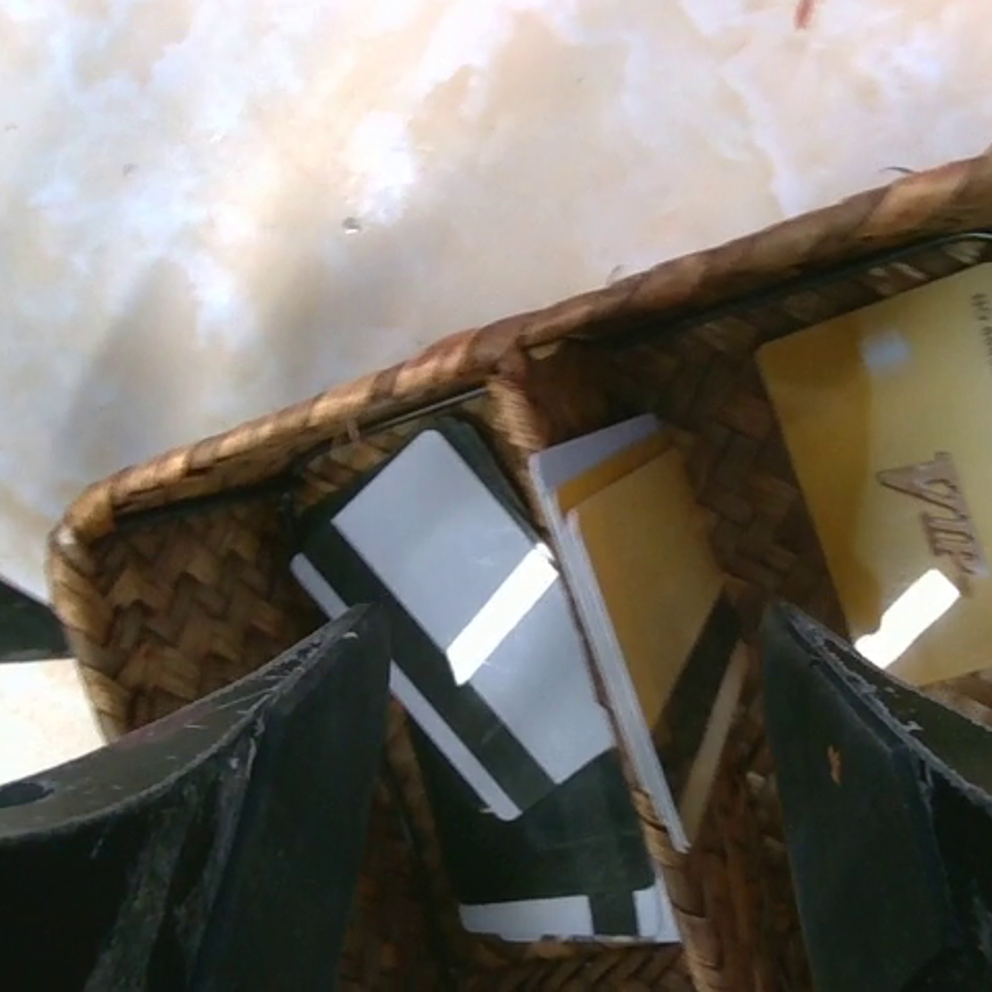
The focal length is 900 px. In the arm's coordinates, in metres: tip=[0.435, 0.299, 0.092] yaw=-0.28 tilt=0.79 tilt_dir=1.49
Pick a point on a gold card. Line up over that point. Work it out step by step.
Gold card: pixel (904, 387)
Where the gripper would land: (574, 625)
Error right in the picture ≈ 0.060 m
Error up in the picture ≈ 0.041 m
Picture right, in the arm's axes = (cos(yaw), sin(yaw)) = (cos(-0.28), sin(-0.28)) = (0.961, -0.276)
Picture up, in the arm's axes = (-sin(yaw), cos(yaw)) = (0.276, 0.961)
Move = error right * picture right + error up * picture up = 0.060 * (0.961, -0.276) + 0.041 * (0.276, 0.961) = (0.069, 0.023) m
Target = tip + move = (0.435, 0.299) + (0.069, 0.023) = (0.504, 0.322) m
Distance to move = sqrt(0.069^2 + 0.023^2) = 0.073 m
Lined up before the move (within 0.02 m)? 0.073 >= 0.02, so no
